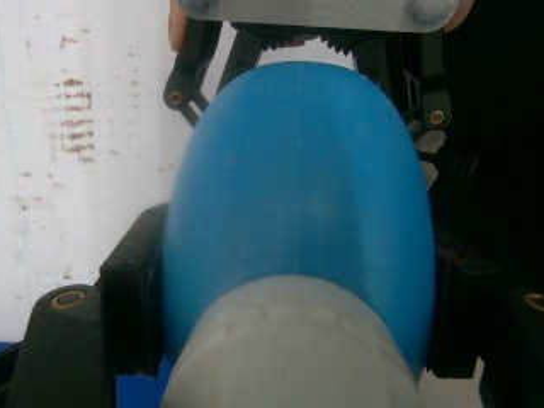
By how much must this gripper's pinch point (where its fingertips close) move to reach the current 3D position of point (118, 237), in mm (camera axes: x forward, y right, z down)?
(238, -152, 25)

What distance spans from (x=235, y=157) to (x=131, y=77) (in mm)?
298

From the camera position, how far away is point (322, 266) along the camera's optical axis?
0.069 metres

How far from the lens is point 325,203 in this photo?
0.236 feet

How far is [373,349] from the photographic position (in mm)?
54

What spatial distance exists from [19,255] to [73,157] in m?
0.116

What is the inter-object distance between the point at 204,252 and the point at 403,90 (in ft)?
0.464

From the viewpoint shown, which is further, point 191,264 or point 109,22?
point 109,22

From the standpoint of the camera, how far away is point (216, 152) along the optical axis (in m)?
0.078

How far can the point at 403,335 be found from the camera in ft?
0.237

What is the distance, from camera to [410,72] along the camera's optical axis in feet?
0.559

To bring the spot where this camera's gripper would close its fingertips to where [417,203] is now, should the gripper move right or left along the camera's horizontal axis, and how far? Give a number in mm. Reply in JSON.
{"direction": "right", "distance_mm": 29}

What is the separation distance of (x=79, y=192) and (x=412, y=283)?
1.124ft

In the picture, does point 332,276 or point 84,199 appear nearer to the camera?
point 332,276

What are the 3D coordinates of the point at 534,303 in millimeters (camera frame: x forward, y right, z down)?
(72, 48, 18)

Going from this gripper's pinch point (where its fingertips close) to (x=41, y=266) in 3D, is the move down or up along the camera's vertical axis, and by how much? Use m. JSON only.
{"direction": "down", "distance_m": 0.054}

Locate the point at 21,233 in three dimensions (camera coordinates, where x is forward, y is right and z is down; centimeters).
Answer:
(34.3, -24.7, 2.9)

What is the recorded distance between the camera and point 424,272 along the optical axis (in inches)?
3.02

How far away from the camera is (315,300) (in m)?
0.061

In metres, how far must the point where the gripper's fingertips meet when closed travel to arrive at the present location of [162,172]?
0.257

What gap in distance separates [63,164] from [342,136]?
335 mm

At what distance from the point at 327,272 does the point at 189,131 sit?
0.975 feet

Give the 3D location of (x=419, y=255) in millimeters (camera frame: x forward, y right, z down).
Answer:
(76, 29, 10)

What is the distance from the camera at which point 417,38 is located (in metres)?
0.162
